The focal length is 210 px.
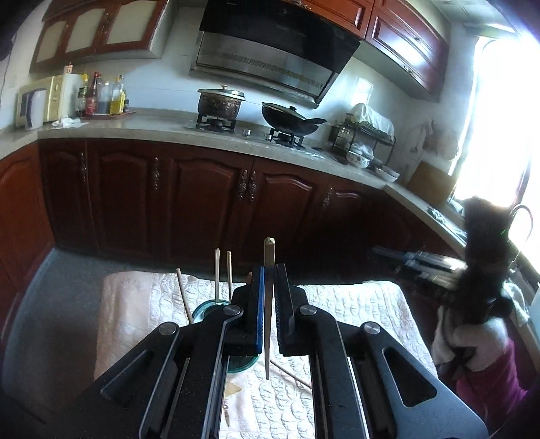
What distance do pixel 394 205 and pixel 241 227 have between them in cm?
84.6

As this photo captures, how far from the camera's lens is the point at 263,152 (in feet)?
2.752

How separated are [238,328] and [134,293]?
411 millimetres

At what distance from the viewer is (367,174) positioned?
1086 mm

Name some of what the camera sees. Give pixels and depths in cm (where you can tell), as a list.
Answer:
- white quilted cloth (354, 304): 53.2 cm
- wooden chopstick (269, 257): 12.2 cm
- green glass cup (206, 309)
- grey table (51, 304)
- pot (221, 102): 84.3 cm

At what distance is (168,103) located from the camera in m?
1.075

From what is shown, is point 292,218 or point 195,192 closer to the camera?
point 195,192

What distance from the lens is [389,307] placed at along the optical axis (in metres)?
0.550

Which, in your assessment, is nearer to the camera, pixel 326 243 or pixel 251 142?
pixel 251 142

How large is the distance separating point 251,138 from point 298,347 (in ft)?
3.110

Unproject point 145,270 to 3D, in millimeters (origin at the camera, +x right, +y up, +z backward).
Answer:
(-703, -286, -1041)

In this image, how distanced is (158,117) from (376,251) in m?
1.215

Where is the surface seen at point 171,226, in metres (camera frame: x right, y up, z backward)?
(-0.468, -0.026, -0.949)

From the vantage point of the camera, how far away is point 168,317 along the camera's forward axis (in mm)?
362

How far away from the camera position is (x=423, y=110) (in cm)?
121.3

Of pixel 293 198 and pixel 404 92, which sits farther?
pixel 404 92

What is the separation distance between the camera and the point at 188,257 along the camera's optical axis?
1076mm

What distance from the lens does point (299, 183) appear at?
0.975 meters
